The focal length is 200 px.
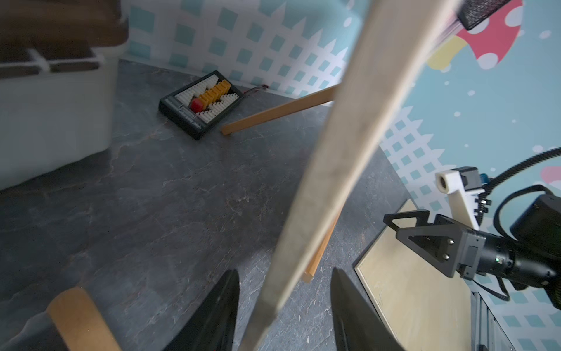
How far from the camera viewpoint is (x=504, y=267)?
27.0cm

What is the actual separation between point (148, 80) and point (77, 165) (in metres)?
0.152

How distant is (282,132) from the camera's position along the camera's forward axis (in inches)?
16.77

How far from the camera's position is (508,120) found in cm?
55.2

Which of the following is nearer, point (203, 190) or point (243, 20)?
point (203, 190)

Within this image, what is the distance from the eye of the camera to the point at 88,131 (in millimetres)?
169

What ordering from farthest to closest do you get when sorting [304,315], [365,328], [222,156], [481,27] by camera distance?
[481,27]
[222,156]
[304,315]
[365,328]

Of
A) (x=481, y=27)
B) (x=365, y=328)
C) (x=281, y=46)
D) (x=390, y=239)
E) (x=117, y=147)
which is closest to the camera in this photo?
(x=365, y=328)

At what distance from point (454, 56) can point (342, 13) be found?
46.8 centimetres

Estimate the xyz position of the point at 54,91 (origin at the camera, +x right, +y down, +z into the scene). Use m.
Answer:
(-0.143, -0.046, 0.122)

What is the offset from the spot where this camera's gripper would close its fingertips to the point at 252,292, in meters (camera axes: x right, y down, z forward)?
(-0.037, 0.086, 0.137)

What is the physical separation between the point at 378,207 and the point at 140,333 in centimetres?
51.7

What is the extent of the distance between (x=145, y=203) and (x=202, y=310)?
18.8cm

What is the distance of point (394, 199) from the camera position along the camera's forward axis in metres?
0.613

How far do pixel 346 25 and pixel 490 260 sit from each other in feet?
1.645

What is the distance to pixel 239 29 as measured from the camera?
363 mm

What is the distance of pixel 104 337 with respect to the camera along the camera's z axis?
13.3cm

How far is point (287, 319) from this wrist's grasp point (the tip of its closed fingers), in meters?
0.191

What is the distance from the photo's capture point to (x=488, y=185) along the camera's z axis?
294 millimetres

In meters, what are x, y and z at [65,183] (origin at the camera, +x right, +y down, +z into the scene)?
(-0.203, 0.012, 0.182)

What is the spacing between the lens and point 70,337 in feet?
0.411

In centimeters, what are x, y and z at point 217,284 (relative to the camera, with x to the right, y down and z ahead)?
(-2.8, 4.5, 8.2)

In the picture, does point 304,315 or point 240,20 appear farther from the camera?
point 240,20

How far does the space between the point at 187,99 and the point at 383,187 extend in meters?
0.568

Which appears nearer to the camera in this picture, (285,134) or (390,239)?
(285,134)

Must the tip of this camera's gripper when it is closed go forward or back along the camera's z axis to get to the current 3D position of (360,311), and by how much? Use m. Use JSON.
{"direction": "back", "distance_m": 0.028}

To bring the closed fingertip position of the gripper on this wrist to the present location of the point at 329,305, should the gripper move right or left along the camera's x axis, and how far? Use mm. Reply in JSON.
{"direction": "right", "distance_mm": 67}
